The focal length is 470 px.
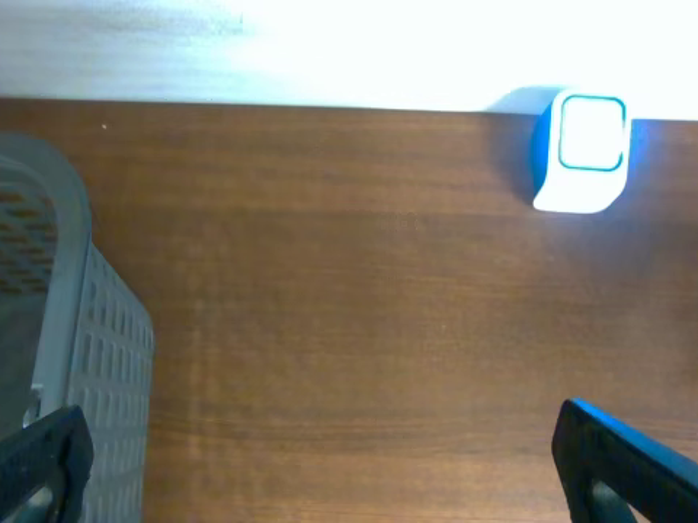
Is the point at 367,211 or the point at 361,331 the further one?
the point at 367,211

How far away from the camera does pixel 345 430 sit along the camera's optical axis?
1.659 ft

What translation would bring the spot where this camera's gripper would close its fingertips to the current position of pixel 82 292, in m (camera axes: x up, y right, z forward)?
(0.016, -0.147, 0.166)

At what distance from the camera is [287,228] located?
57.7 centimetres

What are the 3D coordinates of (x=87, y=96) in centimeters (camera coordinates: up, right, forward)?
(22.4, -35.5, 62.1)

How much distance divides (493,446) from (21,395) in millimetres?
508

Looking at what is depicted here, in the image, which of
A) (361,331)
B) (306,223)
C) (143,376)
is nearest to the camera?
(143,376)

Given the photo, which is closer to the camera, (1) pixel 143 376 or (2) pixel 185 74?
(1) pixel 143 376

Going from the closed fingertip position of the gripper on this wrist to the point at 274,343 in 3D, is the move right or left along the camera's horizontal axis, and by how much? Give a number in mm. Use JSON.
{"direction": "left", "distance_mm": 80}

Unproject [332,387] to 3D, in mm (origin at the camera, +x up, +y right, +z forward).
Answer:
(-139, -19, 520)

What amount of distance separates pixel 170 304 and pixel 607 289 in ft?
1.687

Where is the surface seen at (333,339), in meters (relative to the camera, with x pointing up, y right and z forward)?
(-0.089, -0.018, 0.537)

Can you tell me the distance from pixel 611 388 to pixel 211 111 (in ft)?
1.950

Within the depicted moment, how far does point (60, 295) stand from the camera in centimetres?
25.4

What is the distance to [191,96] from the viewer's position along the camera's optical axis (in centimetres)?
62.2

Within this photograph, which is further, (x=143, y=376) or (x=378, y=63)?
(x=378, y=63)

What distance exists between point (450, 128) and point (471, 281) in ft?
0.692

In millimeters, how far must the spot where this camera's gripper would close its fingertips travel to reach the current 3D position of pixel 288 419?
438

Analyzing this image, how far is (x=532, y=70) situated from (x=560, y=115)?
0.069 meters

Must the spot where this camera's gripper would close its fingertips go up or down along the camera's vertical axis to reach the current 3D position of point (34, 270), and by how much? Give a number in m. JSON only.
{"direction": "up", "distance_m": 0.025}

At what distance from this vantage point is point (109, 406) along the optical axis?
363mm

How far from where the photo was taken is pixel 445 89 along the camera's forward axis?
1.972 ft

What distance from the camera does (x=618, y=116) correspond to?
1.789ft

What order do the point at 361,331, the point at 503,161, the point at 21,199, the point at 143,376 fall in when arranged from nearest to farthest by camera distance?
the point at 21,199 < the point at 143,376 < the point at 361,331 < the point at 503,161

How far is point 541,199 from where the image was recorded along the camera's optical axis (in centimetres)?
58.0

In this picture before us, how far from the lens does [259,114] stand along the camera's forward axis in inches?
24.76

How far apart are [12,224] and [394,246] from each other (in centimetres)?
38.8
